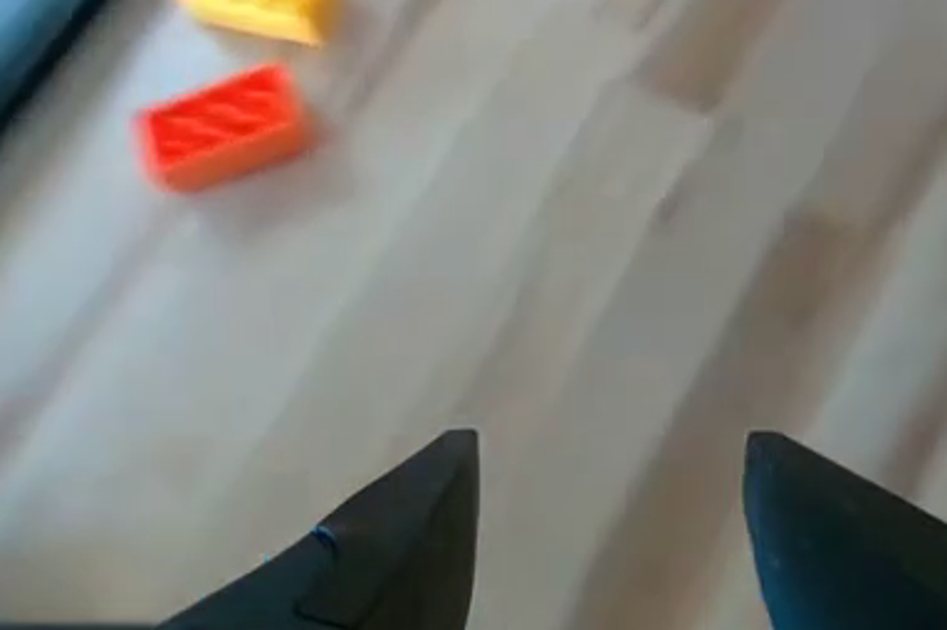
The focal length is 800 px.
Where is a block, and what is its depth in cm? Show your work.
Location: (226, 129)
Endpoints: (143, 161), (303, 101)
Apparent span = sqrt((303 - 143)**2 + (161 - 101)**2) = 171 px
Physical span ~ 6.9 cm
Depth = focal length * physical span / apparent span = 800 * 6.9 / 171 = 32.3 cm
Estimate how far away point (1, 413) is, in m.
0.328
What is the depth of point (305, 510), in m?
0.303
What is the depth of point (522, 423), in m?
0.302
